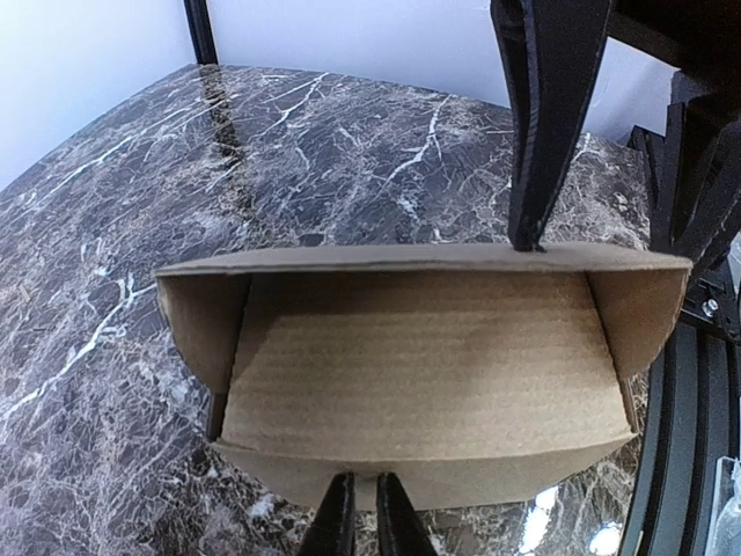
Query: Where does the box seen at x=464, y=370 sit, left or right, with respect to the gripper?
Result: Right, I think.
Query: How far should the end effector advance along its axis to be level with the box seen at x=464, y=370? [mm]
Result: About 13 mm along the axis.
